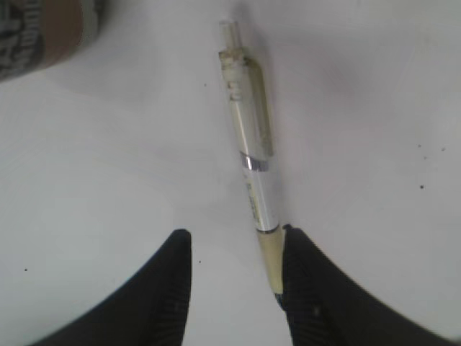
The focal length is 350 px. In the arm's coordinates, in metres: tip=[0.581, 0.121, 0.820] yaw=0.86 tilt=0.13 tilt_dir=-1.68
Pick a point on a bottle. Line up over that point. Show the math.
Bottle: at (42, 32)
Going straight down, the gripper lands at: (247, 187)
Offset right in the image ≈ -0.059 m
Offset up in the image ≈ 0.070 m
Image right, in the arm's axes = (cos(yaw), sin(yaw)) = (cos(0.86), sin(0.86)) = (0.652, 0.758)
Image up, in the arm's axes = (-sin(yaw), cos(yaw)) = (-0.758, 0.652)
Move = offset right × image right + offset up × image up = -0.059 × (0.652, 0.758) + 0.070 × (-0.758, 0.652) = (-0.092, 0.001) m
New position = tip + move = (0.581, 0.121) + (-0.092, 0.001) = (0.489, 0.122) m
Distance to move = √((-0.092)² + 0.001²) = 0.092 m
Lined up already (within 0.02 m)? 0.092 ≥ 0.02, so no
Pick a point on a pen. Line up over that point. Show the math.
Pen: at (242, 72)
Going straight down, the gripper lands at: (247, 187)
Offset right in the image ≈ -0.003 m
Offset up in the image ≈ 0.051 m
Image right, in the arm's axes = (cos(yaw), sin(yaw)) = (cos(0.86), sin(0.86)) = (0.652, 0.758)
Image up, in the arm's axes = (-sin(yaw), cos(yaw)) = (-0.758, 0.652)
Move = offset right × image right + offset up × image up = -0.003 × (0.652, 0.758) + 0.051 × (-0.758, 0.652) = (-0.041, 0.031) m
New position = tip + move = (0.581, 0.121) + (-0.041, 0.031) = (0.540, 0.152) m
Distance to move = √((-0.041)² + 0.031²) = 0.051 m
Lined up already (within 0.02 m)? 0.051 ≥ 0.02, so no
